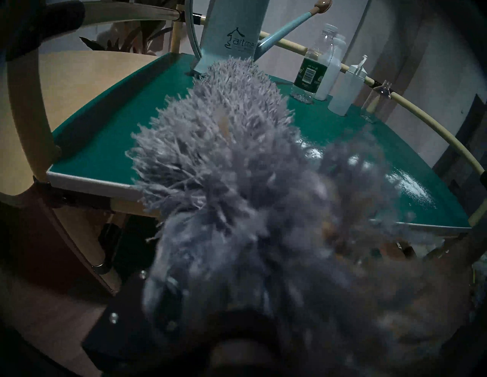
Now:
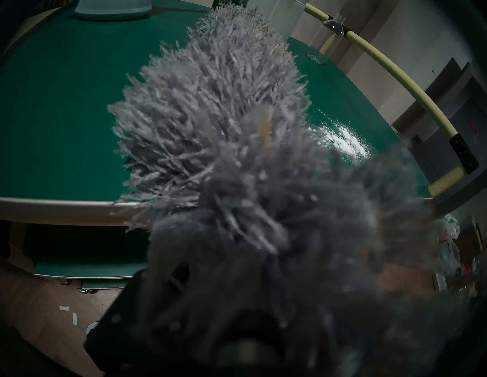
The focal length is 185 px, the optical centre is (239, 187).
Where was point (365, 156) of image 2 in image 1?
[425, 195]
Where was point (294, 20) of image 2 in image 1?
[356, 92]
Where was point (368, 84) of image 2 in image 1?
[404, 133]
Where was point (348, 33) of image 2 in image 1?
[391, 93]
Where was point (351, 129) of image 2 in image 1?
[411, 175]
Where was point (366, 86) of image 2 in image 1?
[402, 135]
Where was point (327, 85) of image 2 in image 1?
[384, 141]
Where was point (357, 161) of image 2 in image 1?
[421, 199]
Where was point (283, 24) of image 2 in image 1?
[348, 95]
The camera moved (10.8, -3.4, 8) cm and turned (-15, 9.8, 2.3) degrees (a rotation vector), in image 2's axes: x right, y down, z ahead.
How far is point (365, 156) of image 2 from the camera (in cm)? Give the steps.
In image 1: (425, 195)
Lens distortion: too large to triangulate
Depth ≈ 24.9 cm
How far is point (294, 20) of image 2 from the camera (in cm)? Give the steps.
In image 1: (356, 92)
Lens distortion: too large to triangulate
Depth ≈ 31.0 cm
